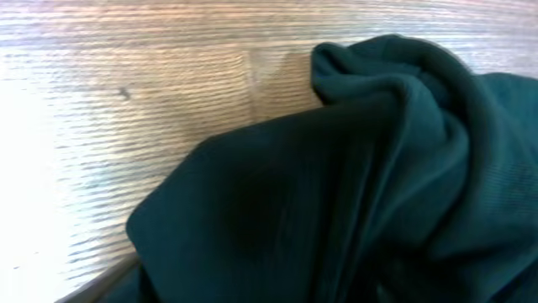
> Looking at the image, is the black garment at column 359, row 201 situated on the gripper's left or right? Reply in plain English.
The black garment at column 359, row 201 is positioned to the gripper's right.
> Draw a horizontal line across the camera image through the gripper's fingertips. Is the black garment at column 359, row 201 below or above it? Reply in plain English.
The black garment at column 359, row 201 appears above the gripper's fingertips in the camera image.
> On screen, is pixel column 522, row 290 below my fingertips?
Yes.
